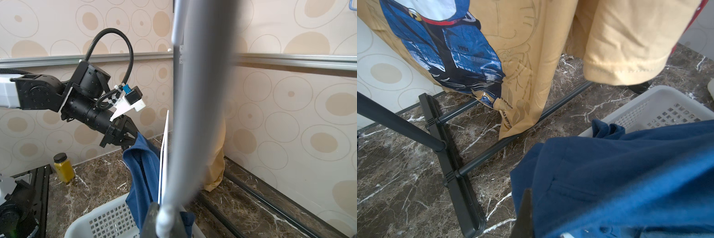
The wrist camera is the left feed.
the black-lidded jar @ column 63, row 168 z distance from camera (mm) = 587
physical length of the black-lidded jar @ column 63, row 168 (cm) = 11.4
